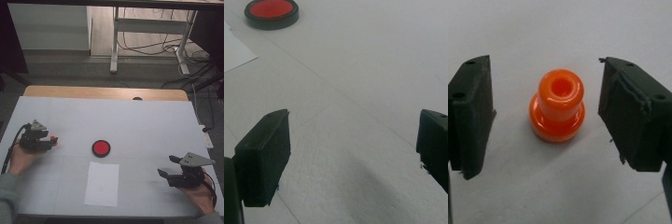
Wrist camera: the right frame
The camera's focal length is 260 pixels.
What's the difference between how far the point at column 524, row 4 is and how far the small orange peg at column 557, row 105 is from the camera?
a) 27 mm
b) 59 mm
c) 40 mm
b
Tell me: the point at column 660, row 132 or the point at column 501, row 120, which is nearer the camera?
a) the point at column 660, row 132
b) the point at column 501, row 120
a
Compare the depth of the point at column 544, row 191 and the point at column 497, row 32; which is closer to the camera?
a) the point at column 497, row 32
b) the point at column 544, row 191
b
How far apart, point to point, are the point at column 523, row 184 and the small orange peg at column 557, row 105?
a) 43 mm
b) 132 mm
c) 63 mm
d) 91 mm
a
What is the Euclidean distance between the point at column 497, row 32 and the point at column 501, row 120?
a) 182 mm
b) 100 mm
c) 30 mm
d) 55 mm
d
In this picture, how far from the camera is the point at column 523, row 184?
a) 235 mm
b) 117 mm
b
